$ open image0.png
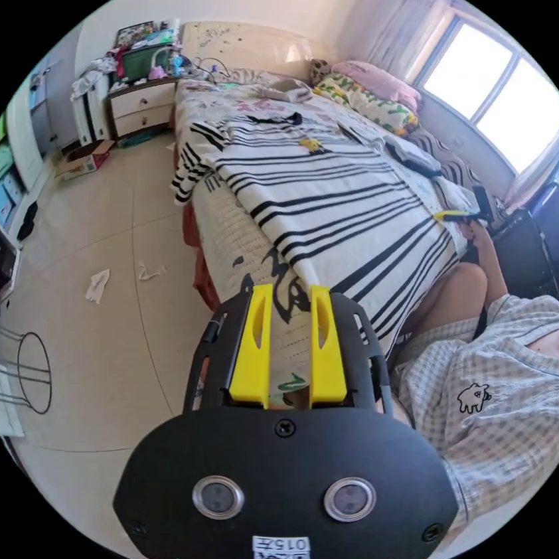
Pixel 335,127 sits 0.59 meters from the camera.
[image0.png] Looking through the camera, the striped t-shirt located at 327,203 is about 0.31 meters away.
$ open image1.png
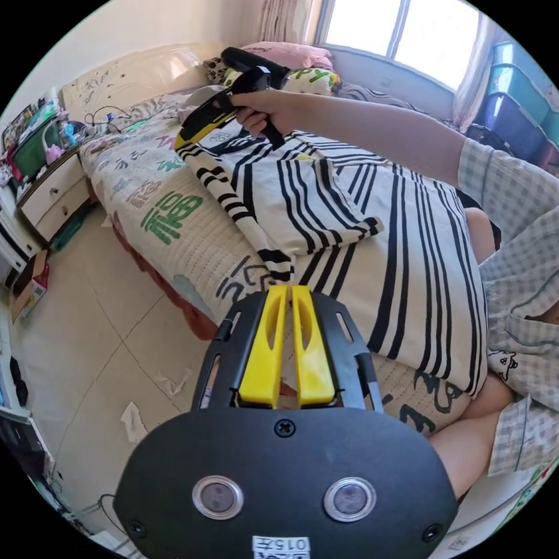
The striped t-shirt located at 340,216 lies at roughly 0.26 meters from the camera.
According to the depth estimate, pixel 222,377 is 0.07 meters from the camera.
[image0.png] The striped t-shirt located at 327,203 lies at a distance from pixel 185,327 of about 0.61 meters.
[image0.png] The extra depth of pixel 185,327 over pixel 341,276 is 0.39 meters.
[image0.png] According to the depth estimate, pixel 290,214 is 0.27 meters from the camera.
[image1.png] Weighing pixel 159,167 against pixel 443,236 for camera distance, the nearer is pixel 443,236.
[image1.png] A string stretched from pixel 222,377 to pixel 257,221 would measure 0.21 meters.
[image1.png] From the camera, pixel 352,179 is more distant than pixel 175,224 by 0.07 meters.
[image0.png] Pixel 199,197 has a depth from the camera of 0.31 meters.
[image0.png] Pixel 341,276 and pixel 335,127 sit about 0.73 meters from each other.
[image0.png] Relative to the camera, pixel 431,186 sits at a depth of 0.63 meters.
